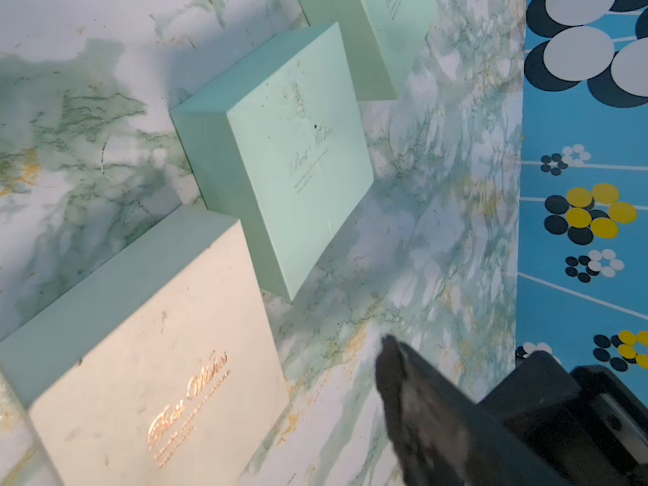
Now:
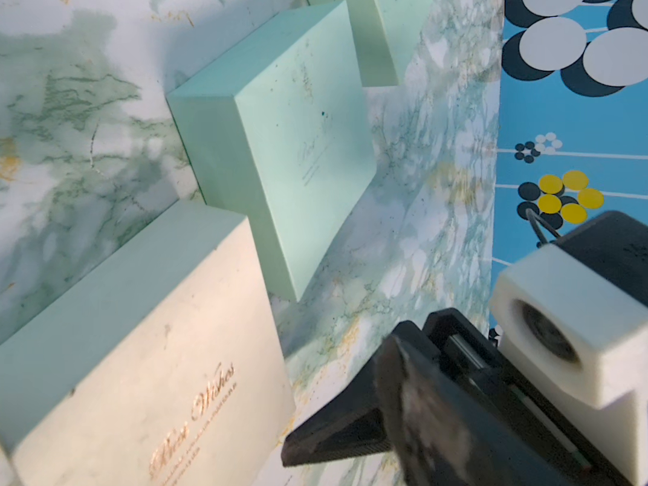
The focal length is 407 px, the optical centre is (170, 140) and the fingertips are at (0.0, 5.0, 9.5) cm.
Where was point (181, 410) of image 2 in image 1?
[176, 389]
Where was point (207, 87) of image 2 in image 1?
[204, 103]
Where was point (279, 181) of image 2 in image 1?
[271, 188]
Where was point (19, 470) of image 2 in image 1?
[34, 424]
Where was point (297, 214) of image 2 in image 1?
[290, 219]
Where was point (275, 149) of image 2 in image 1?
[267, 159]
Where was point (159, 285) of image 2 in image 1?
[158, 277]
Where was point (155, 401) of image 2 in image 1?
[153, 378]
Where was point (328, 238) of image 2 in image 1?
[322, 243]
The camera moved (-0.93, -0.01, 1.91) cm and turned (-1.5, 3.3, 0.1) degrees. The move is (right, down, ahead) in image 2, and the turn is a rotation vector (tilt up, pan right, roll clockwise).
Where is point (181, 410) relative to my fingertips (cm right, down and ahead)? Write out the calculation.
Match in image 1: (176, 389)
Lens distortion: small
Corrected for the turn = (176, 389) rotated by (1.5, -3.3, -0.1) degrees = (153, 375)
Parallax in y = 375 − 410 = -35 px
Pixels from centre = 375 − 140 = 235 px
Depth = (focal length × move down − pixels from centre × move ahead) ÷ parallax = (407 × (-0.01) − 235 × 1.91) ÷ (-35) = (-4.07 − 448.85) ÷ (-35) = -452.92 ÷ (-35) = 12.9 cm
Right of the camera ≈ 0.3 cm
Down from the camera ≈ 8.1 cm
From the fingertips = (right, down, depth) − fingertips = (0.3, 8.1, 12.9) − (0.0, 5.0, 9.5) = (0.3, 3.1, 3.4) cm
Between the fingers? no
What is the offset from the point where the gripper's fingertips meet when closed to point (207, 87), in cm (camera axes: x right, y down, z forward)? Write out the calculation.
Match in image 1: (204, 103)
Lens distortion: small
Corrected for the turn = (204, 103) rotated by (1.5, -3.3, -0.1) degrees = (180, 92)
Parallax in x = 180 − 207 = -27 px
Pixels from centre = 180 − 170 = 10 px
Depth = (focal length × move right − pixels from centre × move ahead) ÷ parallax = (407 × (-0.93) − 10 × 1.91) ÷ (-27) = (-378.51 − 19.1) ÷ (-27) = -397.61 ÷ (-27) = 14.7 cm
Right of the camera = (x − centre x) × depth ÷ focal length = (207 − 170) × 14.7 ÷ 407 = 1.3 cm
Down from the camera = (y − centre y) × depth ÷ focal length = (87 − 140) × 14.7 ÷ 407 = -1.9 cm
From the fingertips = (right, down, depth) − fingertips = (1.3, -1.9, 14.7) − (0.0, 5.0, 9.5) = (1.3, -6.9, 5.2) cm
Between the fingers? no
